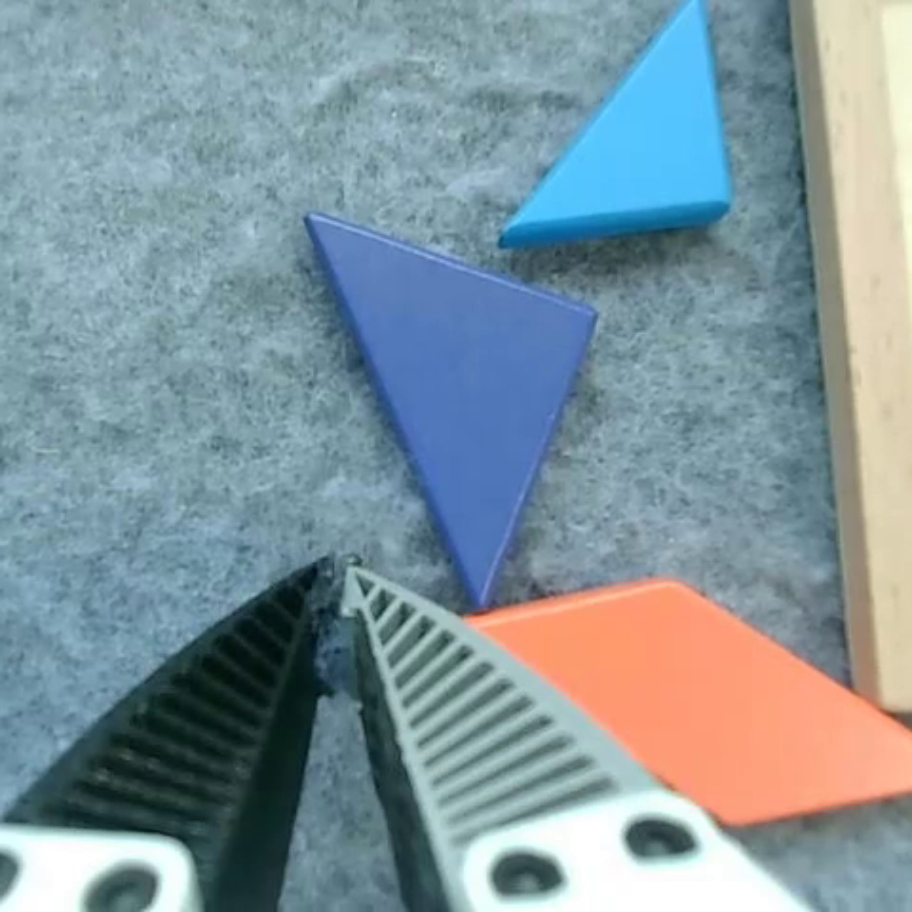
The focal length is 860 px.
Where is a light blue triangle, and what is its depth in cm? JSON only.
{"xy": [645, 143], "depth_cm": 12.7}
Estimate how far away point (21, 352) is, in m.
0.14
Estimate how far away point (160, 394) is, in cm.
14.0
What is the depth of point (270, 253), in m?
0.14
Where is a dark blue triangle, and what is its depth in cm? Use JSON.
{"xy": [464, 371], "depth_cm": 12.6}
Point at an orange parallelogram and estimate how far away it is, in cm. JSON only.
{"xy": [711, 694], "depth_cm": 11.9}
